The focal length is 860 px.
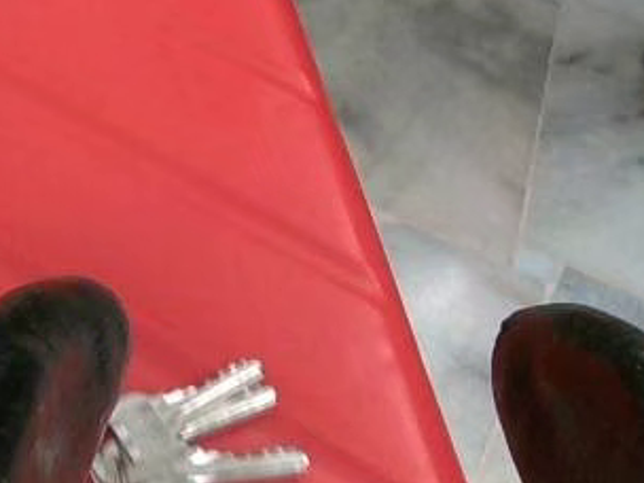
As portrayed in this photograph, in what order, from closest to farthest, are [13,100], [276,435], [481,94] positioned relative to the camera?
[276,435]
[13,100]
[481,94]

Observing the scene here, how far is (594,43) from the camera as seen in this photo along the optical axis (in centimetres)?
93.8

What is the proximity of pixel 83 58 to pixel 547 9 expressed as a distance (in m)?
0.776

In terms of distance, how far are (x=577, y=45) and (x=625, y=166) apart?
0.500ft

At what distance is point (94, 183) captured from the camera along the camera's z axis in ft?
0.813

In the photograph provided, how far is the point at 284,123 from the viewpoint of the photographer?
26.9 cm

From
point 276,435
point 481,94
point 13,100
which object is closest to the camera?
point 276,435

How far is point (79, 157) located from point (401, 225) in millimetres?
561

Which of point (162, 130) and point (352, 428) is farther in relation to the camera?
point (162, 130)

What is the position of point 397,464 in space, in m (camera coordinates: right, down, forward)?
(0.019, 0.057, 0.218)

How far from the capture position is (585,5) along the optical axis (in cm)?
96.3

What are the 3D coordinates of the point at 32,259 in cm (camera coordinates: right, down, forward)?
(-8.2, 0.5, 23.2)

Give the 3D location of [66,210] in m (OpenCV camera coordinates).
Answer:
(-0.075, -0.009, 0.241)

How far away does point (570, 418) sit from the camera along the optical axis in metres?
0.085

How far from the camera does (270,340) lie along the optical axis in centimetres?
23.0

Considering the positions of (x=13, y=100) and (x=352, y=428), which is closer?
(x=352, y=428)

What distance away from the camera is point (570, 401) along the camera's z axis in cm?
8.6

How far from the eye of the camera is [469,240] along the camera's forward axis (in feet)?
2.613

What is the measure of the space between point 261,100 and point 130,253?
0.069m

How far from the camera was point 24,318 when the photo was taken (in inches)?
3.10

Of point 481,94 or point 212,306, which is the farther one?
point 481,94

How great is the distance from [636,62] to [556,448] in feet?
3.025

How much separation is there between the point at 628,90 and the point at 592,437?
2.949ft
